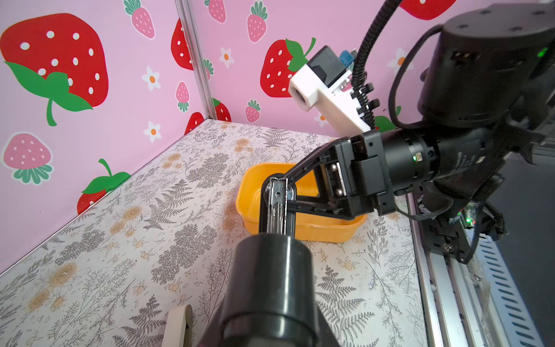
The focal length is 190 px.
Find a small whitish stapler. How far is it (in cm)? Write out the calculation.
Location: (180, 327)
Endpoints: (166, 325), (192, 325)
Span in the image = 192 - 166 = 26 px
True span ~ 3.7 cm
Depth = focal length * true span / span in the image = 190 * 3.7 / 26 = 27.0 cm
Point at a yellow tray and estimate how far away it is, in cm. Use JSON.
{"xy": [249, 186], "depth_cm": 44.5}
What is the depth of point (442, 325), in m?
0.281
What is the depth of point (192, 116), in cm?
78.1
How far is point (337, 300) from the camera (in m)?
0.306
